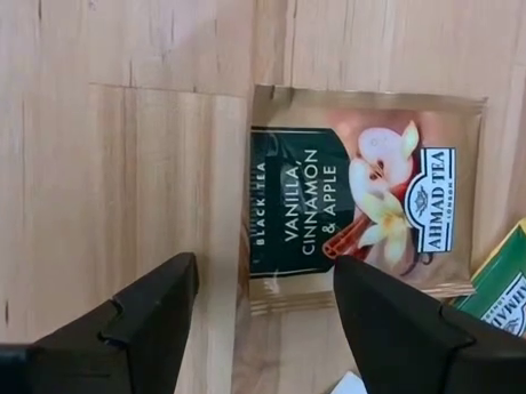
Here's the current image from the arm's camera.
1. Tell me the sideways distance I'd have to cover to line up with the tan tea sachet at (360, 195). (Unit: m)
Right by 0.025 m
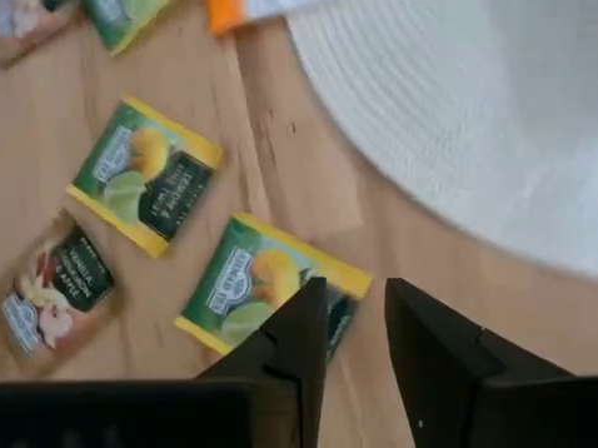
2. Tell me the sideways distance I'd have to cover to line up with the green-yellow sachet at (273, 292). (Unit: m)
Left by 0.035 m
